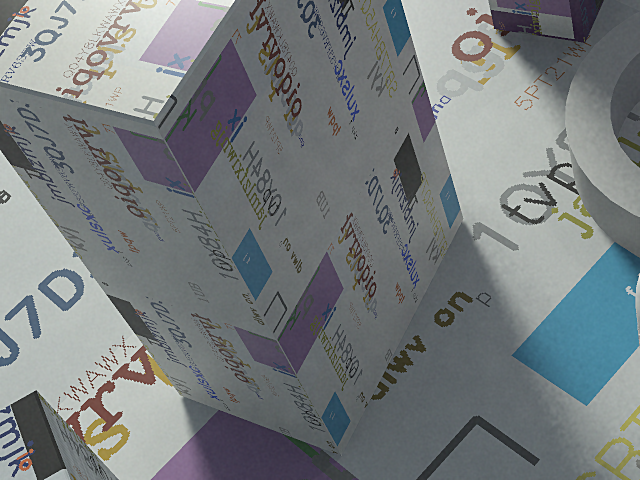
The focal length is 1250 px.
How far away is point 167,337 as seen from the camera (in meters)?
0.384

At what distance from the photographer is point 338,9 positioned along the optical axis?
326 mm

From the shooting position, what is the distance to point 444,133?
1.529 ft

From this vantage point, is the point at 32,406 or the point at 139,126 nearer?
the point at 139,126

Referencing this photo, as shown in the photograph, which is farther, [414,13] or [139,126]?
[414,13]

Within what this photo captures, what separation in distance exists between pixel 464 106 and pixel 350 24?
0.145 m

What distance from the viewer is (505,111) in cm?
46.4

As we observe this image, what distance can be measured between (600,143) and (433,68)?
93 mm

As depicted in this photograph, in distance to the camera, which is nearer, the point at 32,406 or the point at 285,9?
the point at 285,9

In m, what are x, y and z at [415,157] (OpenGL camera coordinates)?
(0.030, 0.026, -0.392)

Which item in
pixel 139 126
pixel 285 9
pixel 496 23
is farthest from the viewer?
pixel 496 23

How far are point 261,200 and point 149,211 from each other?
2.8cm

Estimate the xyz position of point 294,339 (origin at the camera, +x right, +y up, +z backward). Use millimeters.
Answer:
(-7, -28, -351)

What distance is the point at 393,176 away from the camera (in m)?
0.381

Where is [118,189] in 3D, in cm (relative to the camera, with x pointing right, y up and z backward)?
(-4.9, 1.2, -30.8)

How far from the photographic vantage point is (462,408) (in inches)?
15.72

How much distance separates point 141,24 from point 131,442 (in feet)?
0.593

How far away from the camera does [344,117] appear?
34.4cm

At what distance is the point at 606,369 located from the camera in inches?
15.51

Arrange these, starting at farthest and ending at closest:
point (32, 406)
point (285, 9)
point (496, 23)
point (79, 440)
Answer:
1. point (496, 23)
2. point (79, 440)
3. point (32, 406)
4. point (285, 9)

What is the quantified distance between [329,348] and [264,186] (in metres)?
0.075

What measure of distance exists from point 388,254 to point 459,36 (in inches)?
5.31

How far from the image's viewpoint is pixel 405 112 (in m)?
0.377
